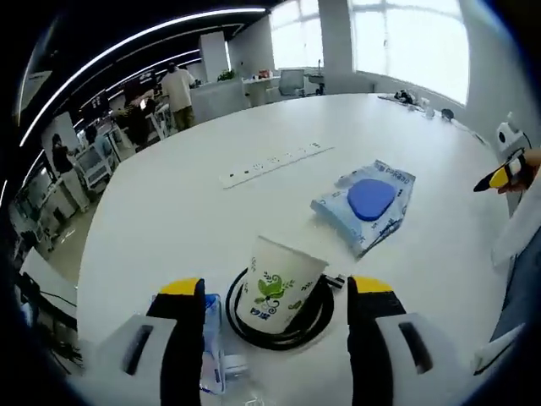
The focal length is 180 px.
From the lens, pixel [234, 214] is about 0.291 meters away.
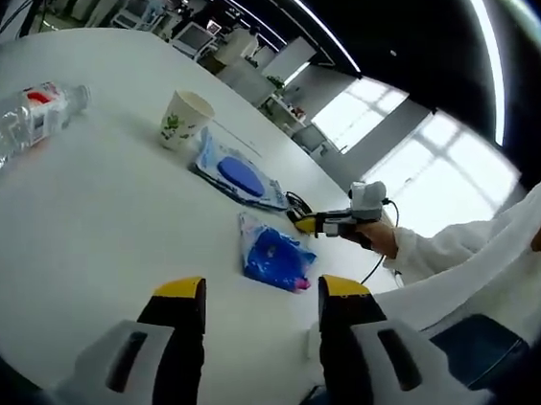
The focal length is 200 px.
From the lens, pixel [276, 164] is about 0.631 meters away.
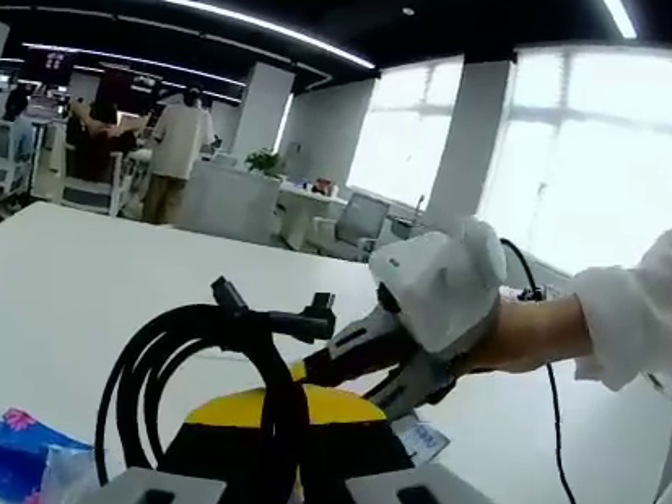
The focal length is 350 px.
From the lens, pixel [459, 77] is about 3.157 meters away.
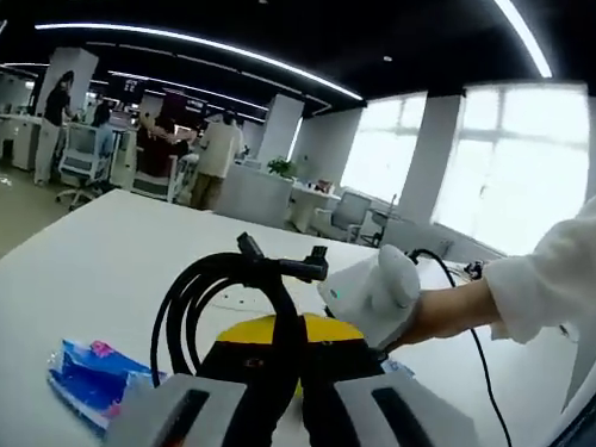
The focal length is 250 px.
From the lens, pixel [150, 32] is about 2.739 meters away.
